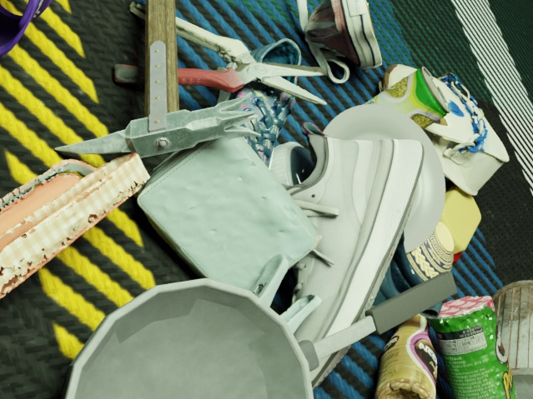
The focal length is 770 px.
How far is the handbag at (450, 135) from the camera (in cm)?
109.4
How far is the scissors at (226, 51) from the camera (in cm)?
68.7
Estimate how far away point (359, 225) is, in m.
0.740
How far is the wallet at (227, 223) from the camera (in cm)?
61.6
